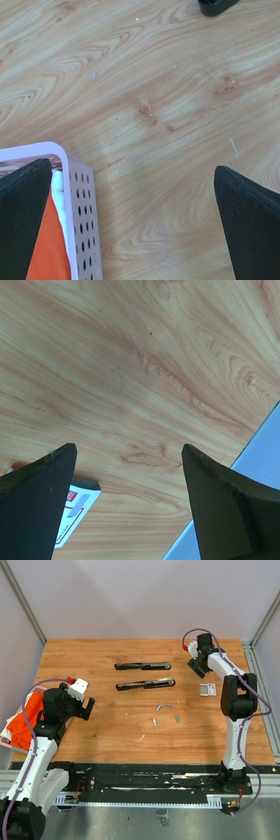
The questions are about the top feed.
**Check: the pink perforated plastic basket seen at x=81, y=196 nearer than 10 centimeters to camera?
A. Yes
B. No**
B

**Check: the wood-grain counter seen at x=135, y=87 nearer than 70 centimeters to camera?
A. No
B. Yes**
B

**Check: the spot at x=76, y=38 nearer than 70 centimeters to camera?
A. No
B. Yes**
B

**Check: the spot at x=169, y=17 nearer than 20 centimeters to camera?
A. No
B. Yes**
A

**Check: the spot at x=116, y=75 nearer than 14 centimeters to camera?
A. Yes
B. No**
B

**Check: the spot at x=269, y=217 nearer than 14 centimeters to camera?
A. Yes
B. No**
A

